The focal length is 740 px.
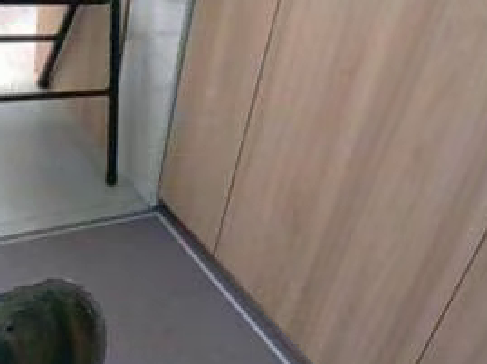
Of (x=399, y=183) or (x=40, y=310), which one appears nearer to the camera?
(x=40, y=310)

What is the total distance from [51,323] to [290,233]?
42.70 inches

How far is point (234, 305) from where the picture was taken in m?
1.306

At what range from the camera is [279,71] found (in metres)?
1.130

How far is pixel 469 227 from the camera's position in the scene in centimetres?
90.0

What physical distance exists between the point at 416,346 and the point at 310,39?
46.0 cm

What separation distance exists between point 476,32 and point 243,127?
0.459 meters

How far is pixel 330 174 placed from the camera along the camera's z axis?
1078 mm

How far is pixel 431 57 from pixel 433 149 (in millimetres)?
113

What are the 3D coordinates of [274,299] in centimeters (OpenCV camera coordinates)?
(5.2, 19.9, 122.4)

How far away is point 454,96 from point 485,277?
0.223 metres

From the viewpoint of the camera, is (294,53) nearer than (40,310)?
No

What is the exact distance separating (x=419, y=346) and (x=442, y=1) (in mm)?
450

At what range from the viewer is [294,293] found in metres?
1.179

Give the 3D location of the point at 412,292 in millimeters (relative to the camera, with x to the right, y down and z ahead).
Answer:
(228, 150, 984)

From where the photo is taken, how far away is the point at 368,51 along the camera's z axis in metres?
0.990

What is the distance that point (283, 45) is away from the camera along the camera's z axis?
1116mm

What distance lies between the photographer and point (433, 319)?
0.961 metres

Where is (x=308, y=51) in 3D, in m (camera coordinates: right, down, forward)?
(0.094, -0.186, 1.077)

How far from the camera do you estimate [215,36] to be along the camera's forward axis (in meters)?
1.243
